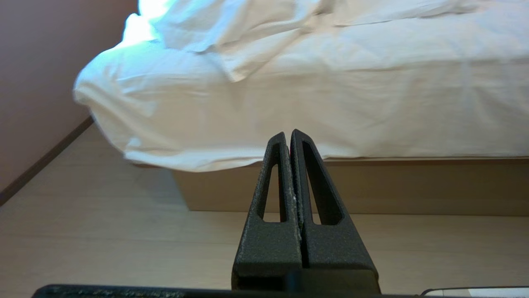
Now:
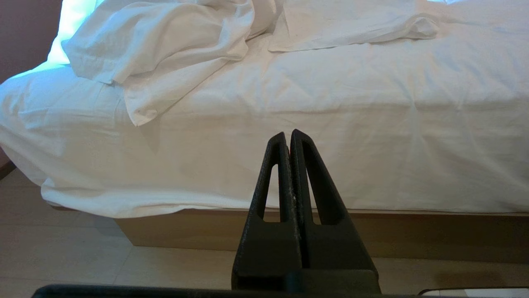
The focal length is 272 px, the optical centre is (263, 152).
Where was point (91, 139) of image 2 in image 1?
[181, 100]
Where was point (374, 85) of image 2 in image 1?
[431, 46]
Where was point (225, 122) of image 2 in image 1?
[305, 80]
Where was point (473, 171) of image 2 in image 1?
[514, 117]
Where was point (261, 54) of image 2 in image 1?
[327, 27]
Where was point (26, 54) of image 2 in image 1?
[72, 46]
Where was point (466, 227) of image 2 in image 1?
[498, 181]
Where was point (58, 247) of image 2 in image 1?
[119, 213]
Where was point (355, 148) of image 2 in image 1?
[414, 100]
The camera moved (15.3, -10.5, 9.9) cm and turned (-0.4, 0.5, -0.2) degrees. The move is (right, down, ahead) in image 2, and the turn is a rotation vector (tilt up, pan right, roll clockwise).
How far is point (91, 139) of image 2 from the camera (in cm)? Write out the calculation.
Same point in image 1: (181, 100)
Lens distortion: small
Without the rotation = (181, 100) rotated by (0.4, -0.5, 0.2) degrees = (178, 98)
Disparity in x = 178 - 91 = 87 px
Pixels from centre = 178 - 263 = -85 px
Depth = (focal length · move right - pixels from centre · move ahead) / disparity = (272 · 15.3 - (-85) · 9.9) / 87 = (4161.6 - (-841.5)) / 87 = 5003.1 / 87 = 57.5 cm
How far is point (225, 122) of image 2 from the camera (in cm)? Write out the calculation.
Same point in image 1: (305, 80)
Lens distortion: small
Without the rotation = (305, 80) rotated by (0.4, -0.5, 0.2) degrees = (303, 78)
Disparity in x = 303 - 225 = 78 px
Pixels from centre = 303 - 263 = 40 px
Depth = (focal length · move right - pixels from centre · move ahead) / disparity = (272 · 15.3 - 40 · 9.9) / 78 = (4161.6 - 396) / 78 = 3765.6 / 78 = 48.3 cm
